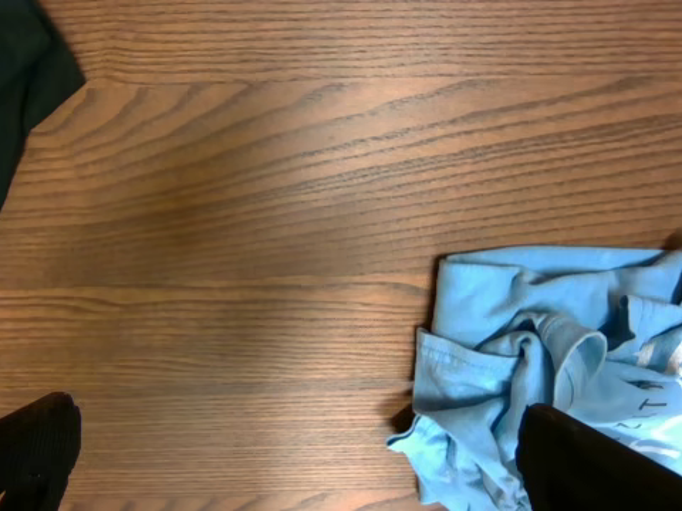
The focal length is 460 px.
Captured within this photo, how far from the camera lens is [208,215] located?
0.930ft

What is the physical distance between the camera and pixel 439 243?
30.5cm

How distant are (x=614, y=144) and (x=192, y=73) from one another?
26.4 centimetres

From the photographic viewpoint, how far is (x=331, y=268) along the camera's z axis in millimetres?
300

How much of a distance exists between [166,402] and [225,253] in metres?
0.113

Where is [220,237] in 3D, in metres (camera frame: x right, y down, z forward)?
(-0.076, -0.011, 0.287)

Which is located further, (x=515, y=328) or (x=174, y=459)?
(x=174, y=459)

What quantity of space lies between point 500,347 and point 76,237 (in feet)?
0.882

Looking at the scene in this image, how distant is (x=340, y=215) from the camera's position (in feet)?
0.961

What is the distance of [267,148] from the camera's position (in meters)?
0.279

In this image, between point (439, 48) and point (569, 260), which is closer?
point (439, 48)

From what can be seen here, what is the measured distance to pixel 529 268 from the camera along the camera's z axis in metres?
0.303

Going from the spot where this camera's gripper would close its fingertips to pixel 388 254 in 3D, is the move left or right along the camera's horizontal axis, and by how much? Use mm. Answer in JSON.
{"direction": "right", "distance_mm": 39}

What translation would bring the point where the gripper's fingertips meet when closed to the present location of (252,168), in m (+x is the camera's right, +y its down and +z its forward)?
(-0.046, -0.088, 0.186)

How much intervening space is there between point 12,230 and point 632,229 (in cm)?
39.9

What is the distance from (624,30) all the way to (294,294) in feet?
0.840

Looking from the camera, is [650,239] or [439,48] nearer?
[439,48]

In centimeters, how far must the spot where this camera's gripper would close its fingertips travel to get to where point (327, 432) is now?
24.8

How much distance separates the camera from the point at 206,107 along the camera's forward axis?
27.0 centimetres

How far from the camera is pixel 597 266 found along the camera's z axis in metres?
0.311

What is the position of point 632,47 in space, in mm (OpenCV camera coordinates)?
(175, -125, 291)

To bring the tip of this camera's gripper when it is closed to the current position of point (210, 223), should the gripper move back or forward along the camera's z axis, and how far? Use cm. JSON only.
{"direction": "forward", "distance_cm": 19.0}

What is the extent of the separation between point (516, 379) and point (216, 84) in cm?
24.5

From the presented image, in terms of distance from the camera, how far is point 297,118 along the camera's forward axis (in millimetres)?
278

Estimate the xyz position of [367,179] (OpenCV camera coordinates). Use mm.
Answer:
(16, -47, 290)
